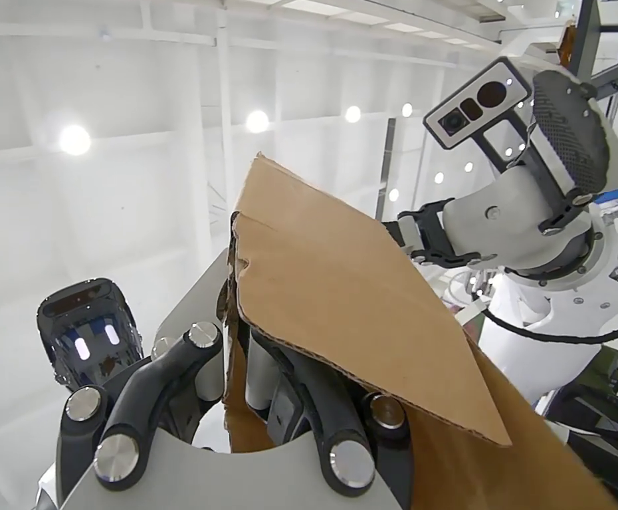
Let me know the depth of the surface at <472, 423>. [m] 0.073 m
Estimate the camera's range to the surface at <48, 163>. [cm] 233.3 cm
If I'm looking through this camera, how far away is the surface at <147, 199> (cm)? 293.1 cm
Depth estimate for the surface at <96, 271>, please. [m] 2.865 m
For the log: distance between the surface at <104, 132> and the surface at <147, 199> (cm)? 70.9 cm
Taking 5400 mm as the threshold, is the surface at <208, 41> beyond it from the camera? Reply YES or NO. NO
